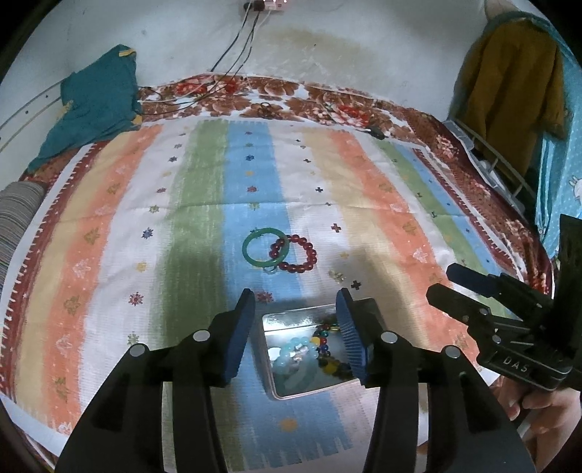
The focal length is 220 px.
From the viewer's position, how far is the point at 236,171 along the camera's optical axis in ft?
1.522

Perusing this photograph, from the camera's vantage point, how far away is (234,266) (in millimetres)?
322

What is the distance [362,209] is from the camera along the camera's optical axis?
457 millimetres

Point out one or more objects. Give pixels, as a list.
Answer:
- teal cloth (95, 106)

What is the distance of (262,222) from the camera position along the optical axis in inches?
15.23

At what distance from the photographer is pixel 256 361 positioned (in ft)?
0.787

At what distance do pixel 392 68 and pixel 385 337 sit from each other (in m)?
1.233

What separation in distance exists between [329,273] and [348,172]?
31.1 centimetres

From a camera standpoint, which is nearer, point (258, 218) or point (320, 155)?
point (258, 218)

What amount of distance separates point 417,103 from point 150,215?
1.346 meters

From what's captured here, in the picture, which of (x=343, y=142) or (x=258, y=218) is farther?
(x=343, y=142)

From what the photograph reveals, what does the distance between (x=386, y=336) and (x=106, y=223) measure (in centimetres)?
45.4

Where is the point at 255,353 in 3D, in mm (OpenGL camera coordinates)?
(-49, -139, -247)

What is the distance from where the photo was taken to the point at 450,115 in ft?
3.228

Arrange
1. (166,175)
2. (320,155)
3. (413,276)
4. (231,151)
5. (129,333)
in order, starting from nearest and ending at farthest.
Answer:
(129,333)
(413,276)
(166,175)
(231,151)
(320,155)

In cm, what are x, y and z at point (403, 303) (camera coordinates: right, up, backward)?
(18.3, -10.6, -33.4)

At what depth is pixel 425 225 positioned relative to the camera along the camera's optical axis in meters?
0.485

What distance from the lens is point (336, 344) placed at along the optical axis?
273 millimetres
